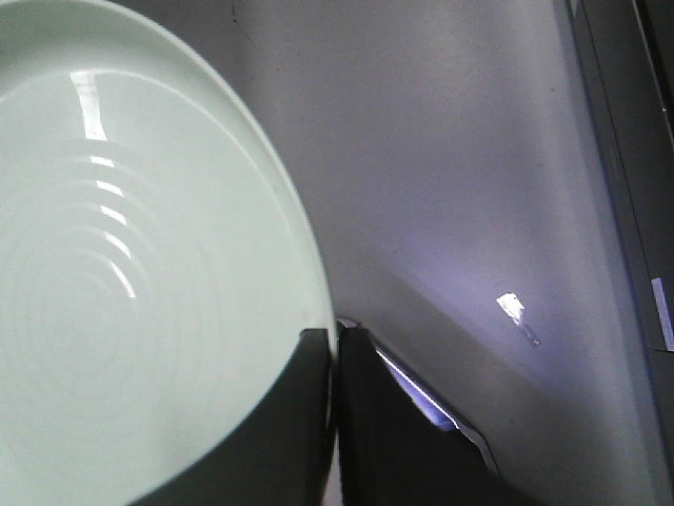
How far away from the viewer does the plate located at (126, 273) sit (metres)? 0.155
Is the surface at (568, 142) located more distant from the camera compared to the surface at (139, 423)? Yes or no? Yes
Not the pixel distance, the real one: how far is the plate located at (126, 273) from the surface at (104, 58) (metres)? 0.062
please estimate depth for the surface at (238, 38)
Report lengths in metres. 1.171
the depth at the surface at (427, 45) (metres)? 1.135
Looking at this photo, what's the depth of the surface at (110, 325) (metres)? 0.158
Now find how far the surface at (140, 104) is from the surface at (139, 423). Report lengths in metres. 0.093
